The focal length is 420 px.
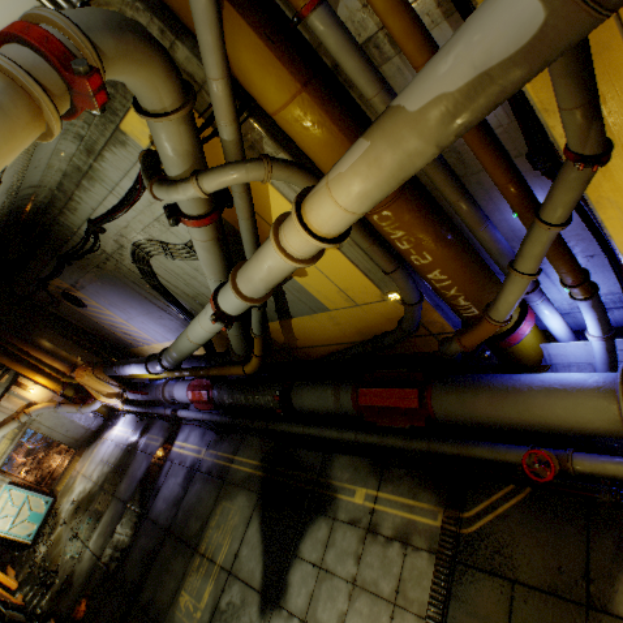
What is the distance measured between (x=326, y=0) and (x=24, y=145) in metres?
2.72

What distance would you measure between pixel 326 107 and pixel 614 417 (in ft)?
15.1

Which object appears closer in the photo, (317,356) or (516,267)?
(516,267)

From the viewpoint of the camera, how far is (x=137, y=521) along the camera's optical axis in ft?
39.3

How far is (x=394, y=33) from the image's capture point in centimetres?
335

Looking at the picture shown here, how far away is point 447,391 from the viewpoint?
6463mm

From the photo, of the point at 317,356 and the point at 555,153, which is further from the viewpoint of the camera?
the point at 317,356

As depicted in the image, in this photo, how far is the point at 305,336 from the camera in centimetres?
902

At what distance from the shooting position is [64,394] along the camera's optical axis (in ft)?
59.2

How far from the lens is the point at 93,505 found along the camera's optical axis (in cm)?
1464

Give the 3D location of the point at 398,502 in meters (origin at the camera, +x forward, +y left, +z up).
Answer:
(6.92, -1.34, -2.98)

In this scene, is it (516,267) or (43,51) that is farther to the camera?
(516,267)

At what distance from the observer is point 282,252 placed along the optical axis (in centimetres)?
431

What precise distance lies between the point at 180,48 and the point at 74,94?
6.01 feet

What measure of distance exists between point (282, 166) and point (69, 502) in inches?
681

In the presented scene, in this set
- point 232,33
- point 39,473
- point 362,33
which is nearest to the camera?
point 232,33

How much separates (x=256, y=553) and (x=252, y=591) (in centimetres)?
60

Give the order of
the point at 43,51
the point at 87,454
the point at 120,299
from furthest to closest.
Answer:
the point at 87,454
the point at 120,299
the point at 43,51

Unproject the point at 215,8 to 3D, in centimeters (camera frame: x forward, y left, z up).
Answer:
(328, 81, 255)

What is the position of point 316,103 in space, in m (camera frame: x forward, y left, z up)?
(3.92, -0.04, 2.03)

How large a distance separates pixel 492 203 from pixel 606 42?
216 centimetres

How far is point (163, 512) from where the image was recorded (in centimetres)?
1133

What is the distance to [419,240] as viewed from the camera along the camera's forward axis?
16.3 feet
